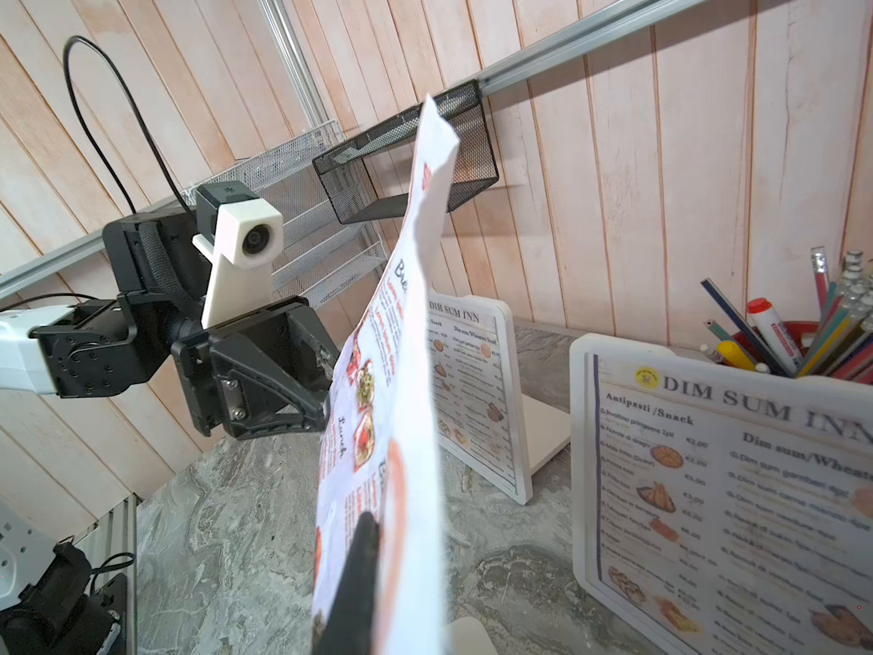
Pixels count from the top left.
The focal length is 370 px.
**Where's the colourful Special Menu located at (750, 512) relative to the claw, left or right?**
That's right.

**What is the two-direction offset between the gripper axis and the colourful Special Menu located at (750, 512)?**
Move the gripper 0.206 m right and 0.093 m down.

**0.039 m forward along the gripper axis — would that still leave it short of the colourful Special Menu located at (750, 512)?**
yes

